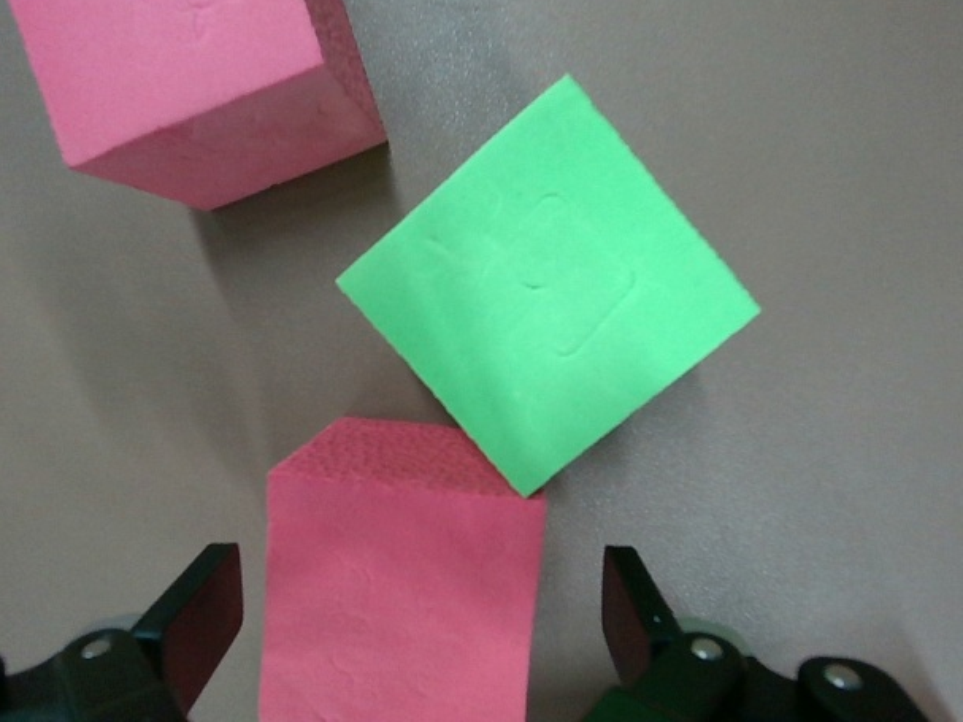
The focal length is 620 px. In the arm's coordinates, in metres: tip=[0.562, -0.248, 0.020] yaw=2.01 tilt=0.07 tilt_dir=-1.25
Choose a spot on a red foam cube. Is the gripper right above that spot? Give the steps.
Red foam cube: at (400, 597)
Where the gripper would land: (421, 580)
Gap right in the image: about 0.000 m
Gap up in the image: about 0.012 m, ignoring height (the point only appears below the landing spot because of the viewpoint)
Image right, in the arm's axes = (cos(yaw), sin(yaw)) = (cos(2.01), sin(2.01)) = (-0.425, 0.905)
Image up, in the arm's axes = (-sin(yaw), cos(yaw)) = (-0.905, -0.425)
Move = gap right * image right + gap up * image up = 0.000 * (-0.425, 0.905) + 0.012 * (-0.905, -0.425) = (-0.011, -0.005) m
New position = tip + move = (0.562, -0.248) + (-0.011, -0.005) = (0.551, -0.253) m
Length of the move = sqrt((-0.011)^2 + (-0.005)^2) = 0.012 m
Lined up (within 0.02 m)? 0.012 < 0.02, so yes
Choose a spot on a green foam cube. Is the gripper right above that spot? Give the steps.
Green foam cube: at (549, 318)
Where the gripper would land: (421, 580)
Gap right in the image: about 0.031 m
Gap up in the image: about 0.071 m
Image right, in the arm's axes = (cos(yaw), sin(yaw)) = (cos(2.01), sin(2.01)) = (-0.425, 0.905)
Image up, in the arm's axes = (-sin(yaw), cos(yaw)) = (-0.905, -0.425)
Move = gap right * image right + gap up * image up = 0.031 * (-0.425, 0.905) + 0.071 * (-0.905, -0.425) = (-0.077, -0.002) m
New position = tip + move = (0.562, -0.248) + (-0.077, -0.002) = (0.485, -0.250) m
Length of the move = sqrt((-0.077)^2 + (-0.002)^2) = 0.077 m
Lined up (within 0.02 m)? 0.077 >= 0.02, so no
